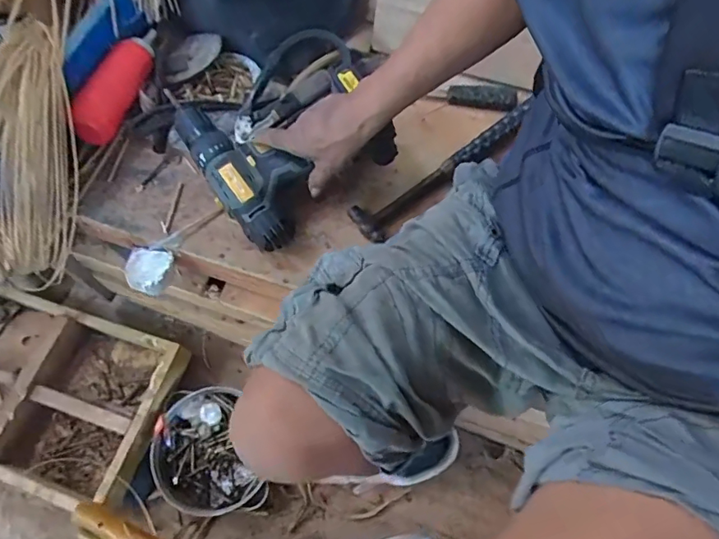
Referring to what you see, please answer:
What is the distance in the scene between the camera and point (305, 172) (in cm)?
56.3

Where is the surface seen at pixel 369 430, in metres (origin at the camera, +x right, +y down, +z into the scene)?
(0.007, 0.114, 0.355)

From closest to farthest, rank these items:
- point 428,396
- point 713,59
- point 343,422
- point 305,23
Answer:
1. point 713,59
2. point 343,422
3. point 428,396
4. point 305,23

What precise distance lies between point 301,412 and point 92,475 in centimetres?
54.7

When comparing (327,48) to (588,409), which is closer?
(588,409)

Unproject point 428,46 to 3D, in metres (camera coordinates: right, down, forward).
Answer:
(0.061, -0.196, 0.441)

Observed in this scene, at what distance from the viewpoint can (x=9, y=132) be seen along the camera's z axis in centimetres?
54.0

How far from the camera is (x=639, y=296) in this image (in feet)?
0.948

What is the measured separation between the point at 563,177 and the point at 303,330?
0.210 m

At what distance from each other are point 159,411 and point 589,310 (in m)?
0.628

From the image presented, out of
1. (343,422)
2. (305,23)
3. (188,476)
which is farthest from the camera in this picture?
(188,476)

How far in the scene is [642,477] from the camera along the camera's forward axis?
287mm

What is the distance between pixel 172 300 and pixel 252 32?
37.2 cm

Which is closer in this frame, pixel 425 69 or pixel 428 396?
pixel 428 396

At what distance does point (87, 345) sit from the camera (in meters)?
0.798

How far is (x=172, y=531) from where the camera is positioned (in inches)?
28.78

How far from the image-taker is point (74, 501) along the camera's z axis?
680 mm

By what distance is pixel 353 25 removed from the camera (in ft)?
2.330

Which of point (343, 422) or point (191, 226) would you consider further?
point (191, 226)

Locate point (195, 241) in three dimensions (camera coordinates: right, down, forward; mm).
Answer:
(-189, -33, 576)

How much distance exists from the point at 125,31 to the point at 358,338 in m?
0.552

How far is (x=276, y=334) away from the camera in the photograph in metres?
0.402

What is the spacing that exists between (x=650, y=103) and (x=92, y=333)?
82.0cm
